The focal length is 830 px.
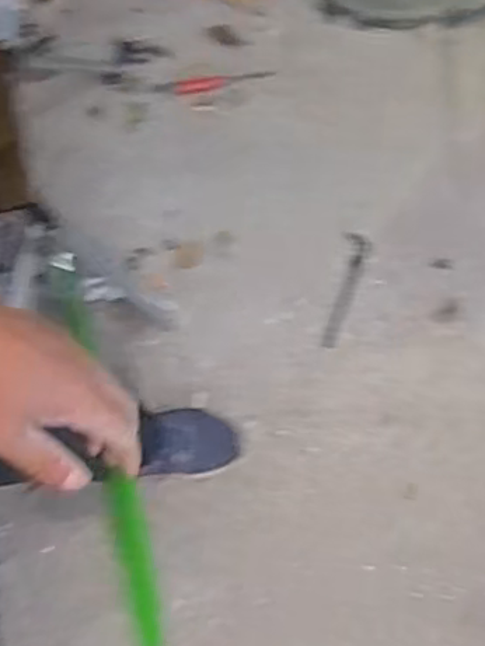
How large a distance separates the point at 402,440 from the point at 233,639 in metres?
0.436

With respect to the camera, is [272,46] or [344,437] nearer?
[344,437]

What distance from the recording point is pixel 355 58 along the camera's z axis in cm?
161.1

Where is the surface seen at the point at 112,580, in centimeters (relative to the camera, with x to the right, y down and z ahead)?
(-21.0, 41.7, 132.7)

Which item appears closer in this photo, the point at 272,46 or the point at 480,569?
the point at 480,569

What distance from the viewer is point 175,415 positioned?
54.22 inches

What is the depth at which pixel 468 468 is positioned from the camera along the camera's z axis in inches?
56.60

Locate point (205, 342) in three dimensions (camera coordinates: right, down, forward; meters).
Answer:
(-0.066, 0.035, 1.448)

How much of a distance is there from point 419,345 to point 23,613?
0.809 meters

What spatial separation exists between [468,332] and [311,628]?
0.584 m

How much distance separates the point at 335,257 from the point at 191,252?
0.267 m

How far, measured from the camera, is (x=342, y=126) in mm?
1588

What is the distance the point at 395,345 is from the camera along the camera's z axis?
1.484 meters

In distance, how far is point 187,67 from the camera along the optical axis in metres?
1.582

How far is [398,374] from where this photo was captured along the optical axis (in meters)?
1.469

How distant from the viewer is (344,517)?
1.398 metres

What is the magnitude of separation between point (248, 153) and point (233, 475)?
0.605 m

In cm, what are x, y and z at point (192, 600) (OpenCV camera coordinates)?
(-8.1, 44.8, 132.9)

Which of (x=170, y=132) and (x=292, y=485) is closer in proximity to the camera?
(x=292, y=485)

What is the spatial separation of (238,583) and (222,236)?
0.612 meters

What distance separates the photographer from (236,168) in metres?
1.559
